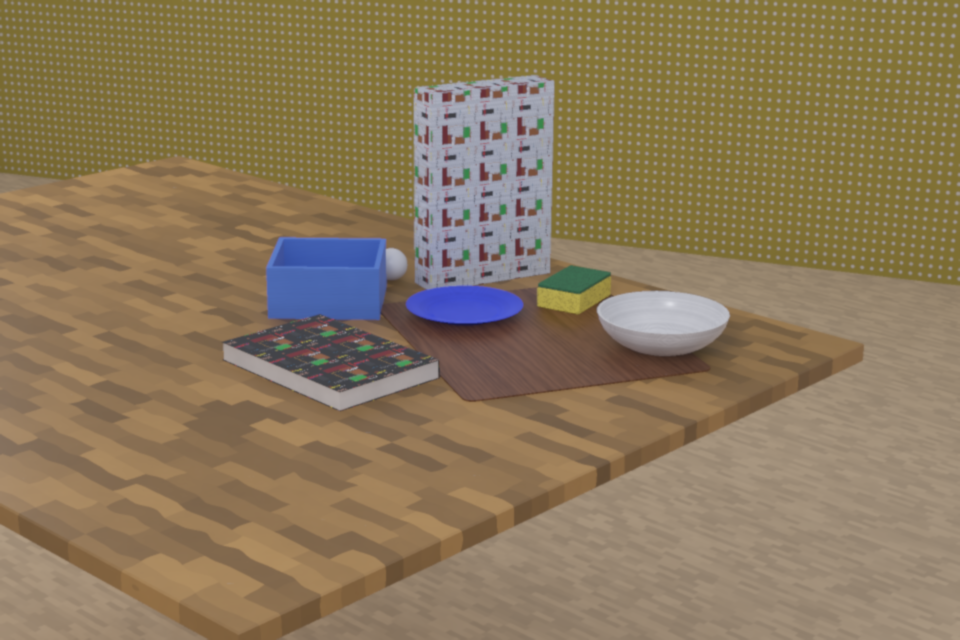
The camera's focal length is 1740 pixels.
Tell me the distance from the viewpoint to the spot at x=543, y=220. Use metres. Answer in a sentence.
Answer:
I'd estimate 2.69 meters.
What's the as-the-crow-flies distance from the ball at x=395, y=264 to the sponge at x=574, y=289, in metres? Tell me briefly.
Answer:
0.30 meters or so.
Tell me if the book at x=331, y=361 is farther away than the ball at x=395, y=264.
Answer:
No
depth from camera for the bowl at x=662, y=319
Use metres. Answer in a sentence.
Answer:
It's 2.47 meters away.
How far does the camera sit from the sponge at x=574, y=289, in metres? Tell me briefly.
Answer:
Approximately 2.53 meters.
